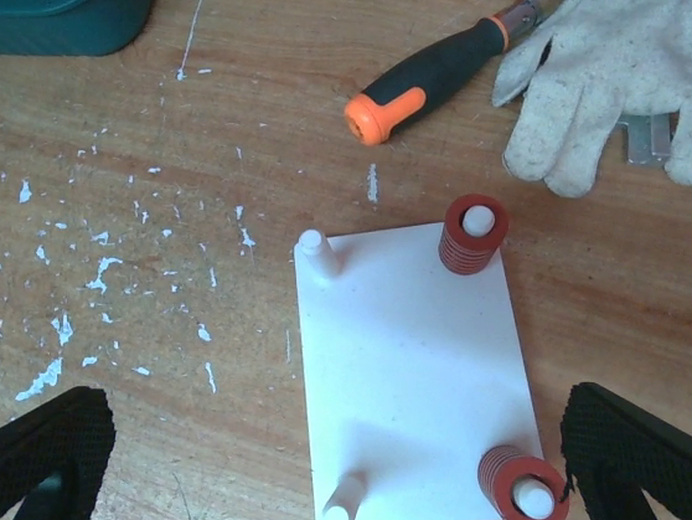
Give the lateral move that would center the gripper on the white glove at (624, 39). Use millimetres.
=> Right by 161mm
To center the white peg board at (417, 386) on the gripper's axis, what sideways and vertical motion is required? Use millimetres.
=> Right by 43mm, down by 116mm
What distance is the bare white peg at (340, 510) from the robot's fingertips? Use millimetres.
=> 125mm
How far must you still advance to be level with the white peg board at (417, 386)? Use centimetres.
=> 12.8cm
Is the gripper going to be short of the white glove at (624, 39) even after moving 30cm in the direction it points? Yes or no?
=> No
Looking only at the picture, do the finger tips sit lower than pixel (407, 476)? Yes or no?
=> No
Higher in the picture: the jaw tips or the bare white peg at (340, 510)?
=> The jaw tips
